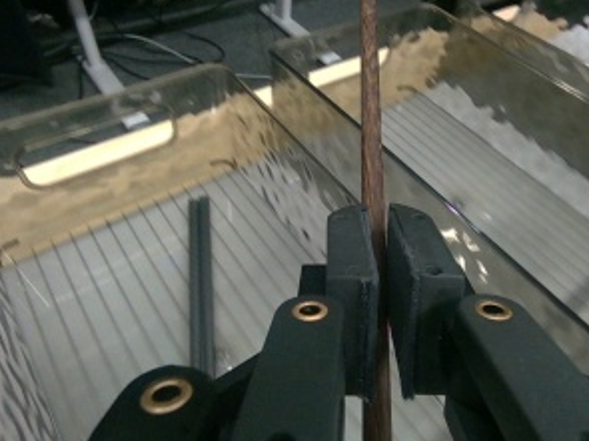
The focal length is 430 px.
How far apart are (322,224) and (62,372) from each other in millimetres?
145

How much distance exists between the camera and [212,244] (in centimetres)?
26.7

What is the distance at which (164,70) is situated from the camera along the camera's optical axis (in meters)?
1.54

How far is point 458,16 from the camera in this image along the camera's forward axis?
355 millimetres

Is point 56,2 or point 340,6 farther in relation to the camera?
point 340,6

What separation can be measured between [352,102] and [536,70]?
139mm

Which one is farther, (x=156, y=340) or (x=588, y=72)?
(x=588, y=72)

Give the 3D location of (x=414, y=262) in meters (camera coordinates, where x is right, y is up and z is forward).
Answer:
(0.023, -0.008, 0.080)

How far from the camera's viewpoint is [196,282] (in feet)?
0.81

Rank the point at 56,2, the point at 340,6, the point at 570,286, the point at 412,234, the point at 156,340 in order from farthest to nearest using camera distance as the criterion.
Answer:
the point at 340,6 → the point at 56,2 → the point at 570,286 → the point at 156,340 → the point at 412,234

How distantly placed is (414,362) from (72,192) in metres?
0.24

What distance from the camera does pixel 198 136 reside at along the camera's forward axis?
282mm

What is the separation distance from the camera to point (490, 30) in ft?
1.09

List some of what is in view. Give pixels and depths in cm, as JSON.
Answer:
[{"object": "dark chopstick", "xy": [200, 274], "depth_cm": 25.3}]

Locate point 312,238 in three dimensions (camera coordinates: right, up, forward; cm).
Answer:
(1.1, -1.0, 25.4)

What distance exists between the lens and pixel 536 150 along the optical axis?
12.19 inches

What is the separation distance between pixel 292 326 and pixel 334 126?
0.19 m

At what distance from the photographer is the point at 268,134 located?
0.814ft
